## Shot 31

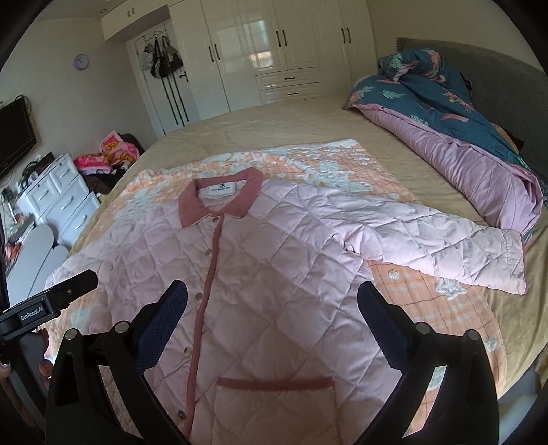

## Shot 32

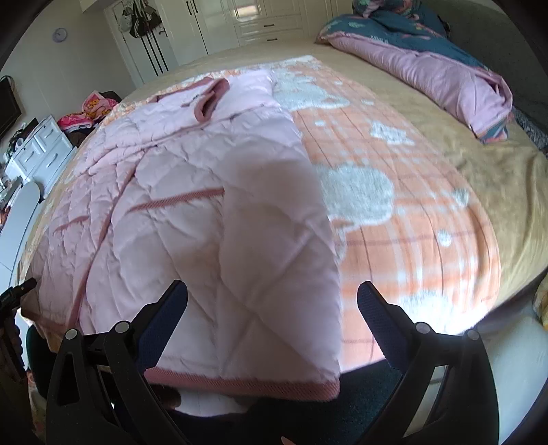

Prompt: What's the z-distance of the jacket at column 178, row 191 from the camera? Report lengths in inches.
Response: 8.8 in

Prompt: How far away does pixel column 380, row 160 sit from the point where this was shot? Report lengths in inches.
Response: 8.9 in

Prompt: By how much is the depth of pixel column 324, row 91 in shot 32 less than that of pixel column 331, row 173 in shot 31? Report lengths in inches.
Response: 7.1 in

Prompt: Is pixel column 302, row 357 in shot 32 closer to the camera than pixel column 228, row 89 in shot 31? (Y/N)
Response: Y

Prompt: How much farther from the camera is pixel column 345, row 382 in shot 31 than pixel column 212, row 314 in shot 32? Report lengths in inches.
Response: 1.8 in

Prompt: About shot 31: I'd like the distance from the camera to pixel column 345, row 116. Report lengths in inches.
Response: 39.8 in

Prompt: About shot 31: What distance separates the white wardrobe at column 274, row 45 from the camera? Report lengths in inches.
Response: 70.8 in

